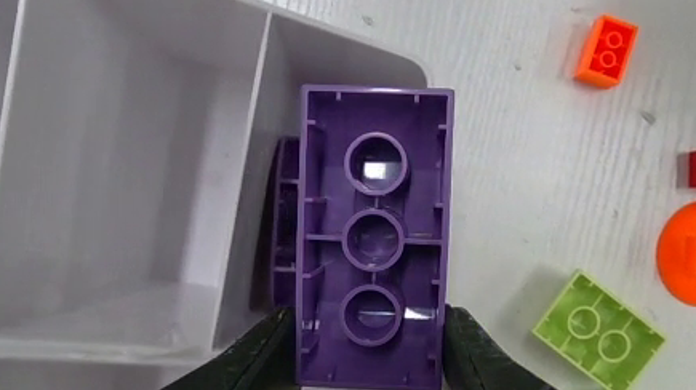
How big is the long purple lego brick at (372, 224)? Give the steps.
Physical span: about 6.3 cm
Edge pixels: (366, 387), (378, 90)
Apparent span = sqrt((378 - 366)^2 + (387 - 90)^2) = 297 px
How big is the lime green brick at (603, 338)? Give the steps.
Physical span: about 4.5 cm
Edge pixels: (555, 301), (642, 368)
Apparent span = sqrt((642 - 555)^2 + (368 - 301)^2) = 110 px
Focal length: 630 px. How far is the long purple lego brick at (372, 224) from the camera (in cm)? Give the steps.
Distance = focal length * physical span / apparent span = 630 * 6.3 / 297 = 13.4 cm
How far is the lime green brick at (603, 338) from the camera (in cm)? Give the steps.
Distance = focal length * physical span / apparent span = 630 * 4.5 / 110 = 25.8 cm
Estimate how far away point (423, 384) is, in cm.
13.4
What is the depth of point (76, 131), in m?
0.17
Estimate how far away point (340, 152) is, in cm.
13.5
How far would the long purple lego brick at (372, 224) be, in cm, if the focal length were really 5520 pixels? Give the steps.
Distance = focal length * physical span / apparent span = 5520 * 6.3 / 297 = 117.1 cm
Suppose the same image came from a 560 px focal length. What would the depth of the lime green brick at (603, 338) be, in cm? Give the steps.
Distance = focal length * physical span / apparent span = 560 * 4.5 / 110 = 22.9 cm
